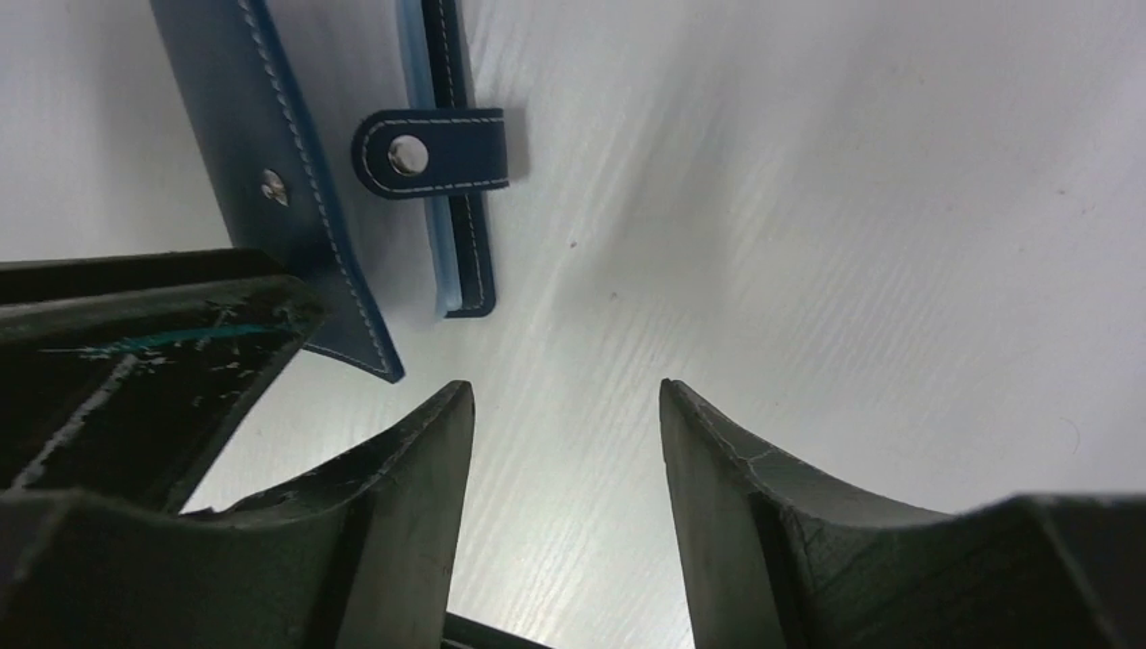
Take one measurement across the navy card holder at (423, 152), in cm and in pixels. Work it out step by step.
Physical size ≈ 7.7 cm
Opposite edges: (221, 208), (501, 113)
Size in the image = √((501 − 221)² + (208 − 113)²) = 296 px
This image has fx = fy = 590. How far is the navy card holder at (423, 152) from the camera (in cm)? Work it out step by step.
Distance = focal length × physical size / size in the image = 590 × 7.7 / 296 = 15.3 cm
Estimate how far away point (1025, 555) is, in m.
0.035
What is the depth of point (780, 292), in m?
0.182
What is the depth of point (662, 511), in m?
0.218
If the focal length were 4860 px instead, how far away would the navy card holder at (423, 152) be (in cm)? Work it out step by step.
Distance = focal length × physical size / size in the image = 4860 × 7.7 / 296 = 126.4 cm
